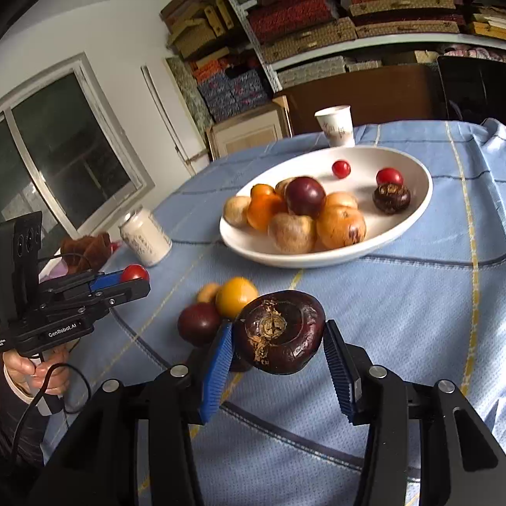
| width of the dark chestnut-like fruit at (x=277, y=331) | 4.2cm |
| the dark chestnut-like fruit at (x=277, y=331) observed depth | 11.0cm |
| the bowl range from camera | 31.7cm |
